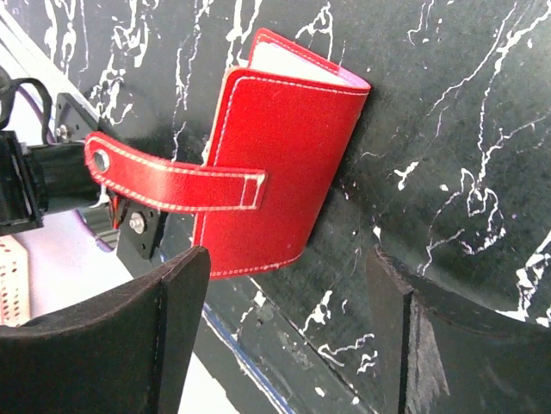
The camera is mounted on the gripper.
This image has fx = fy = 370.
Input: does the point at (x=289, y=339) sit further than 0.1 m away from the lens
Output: yes
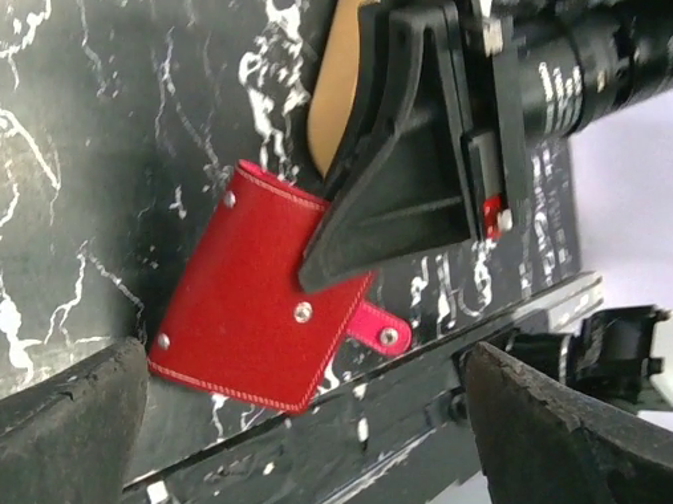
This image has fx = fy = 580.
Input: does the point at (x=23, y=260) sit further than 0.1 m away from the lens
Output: yes
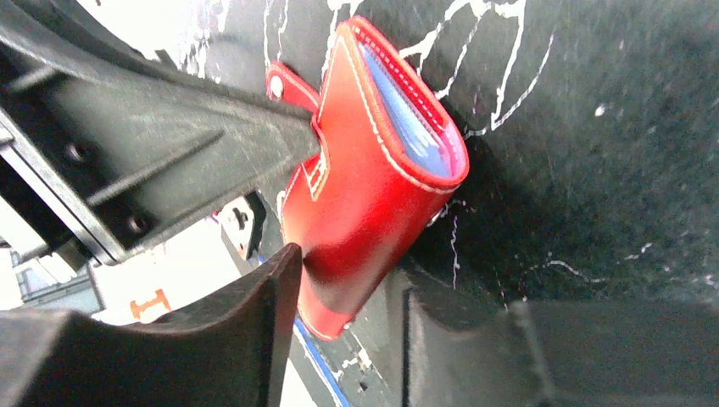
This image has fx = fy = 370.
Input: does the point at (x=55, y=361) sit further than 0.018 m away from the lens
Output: yes
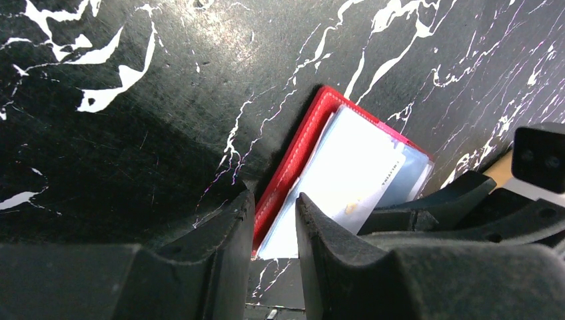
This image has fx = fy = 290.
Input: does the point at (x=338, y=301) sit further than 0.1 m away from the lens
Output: no
